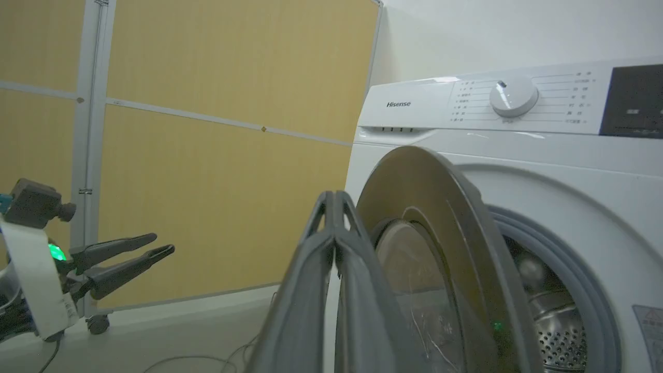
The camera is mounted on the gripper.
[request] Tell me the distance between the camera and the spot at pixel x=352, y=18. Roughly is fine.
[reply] Looks like 43 in.
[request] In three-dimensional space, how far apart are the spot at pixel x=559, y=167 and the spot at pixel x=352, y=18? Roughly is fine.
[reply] Around 43 in, point to point.
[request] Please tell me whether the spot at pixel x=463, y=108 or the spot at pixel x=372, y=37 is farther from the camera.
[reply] The spot at pixel x=372, y=37 lies farther out.
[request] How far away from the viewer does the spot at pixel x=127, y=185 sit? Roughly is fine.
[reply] About 32 in.
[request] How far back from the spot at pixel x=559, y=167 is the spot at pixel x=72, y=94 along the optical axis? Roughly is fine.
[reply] The spot at pixel x=72, y=94 sits 15 in further back.
